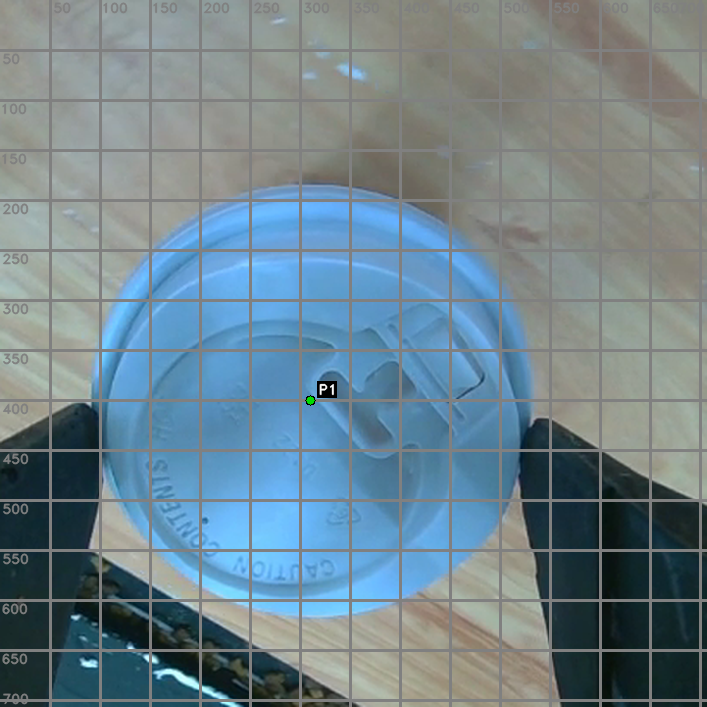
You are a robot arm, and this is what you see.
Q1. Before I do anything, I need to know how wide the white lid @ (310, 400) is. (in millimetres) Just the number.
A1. 80

